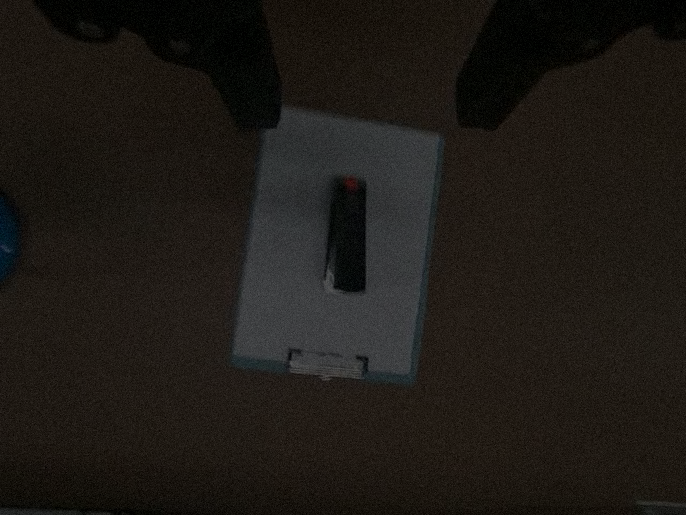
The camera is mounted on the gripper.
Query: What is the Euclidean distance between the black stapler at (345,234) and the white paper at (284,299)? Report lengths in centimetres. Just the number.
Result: 11.6
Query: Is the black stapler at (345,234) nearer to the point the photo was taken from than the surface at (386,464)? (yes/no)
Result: yes
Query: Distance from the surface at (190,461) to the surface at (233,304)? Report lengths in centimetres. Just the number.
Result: 18.4
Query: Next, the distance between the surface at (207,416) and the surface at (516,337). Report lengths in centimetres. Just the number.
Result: 38.3
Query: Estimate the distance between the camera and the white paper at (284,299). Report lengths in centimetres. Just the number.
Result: 48.0
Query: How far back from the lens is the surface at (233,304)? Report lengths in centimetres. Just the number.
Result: 47.5
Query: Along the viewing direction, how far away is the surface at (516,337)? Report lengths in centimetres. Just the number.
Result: 51.7
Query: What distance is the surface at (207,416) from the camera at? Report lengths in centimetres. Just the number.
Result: 46.9
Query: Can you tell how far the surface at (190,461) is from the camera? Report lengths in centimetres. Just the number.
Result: 46.6
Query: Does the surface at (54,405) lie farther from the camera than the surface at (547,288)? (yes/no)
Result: no
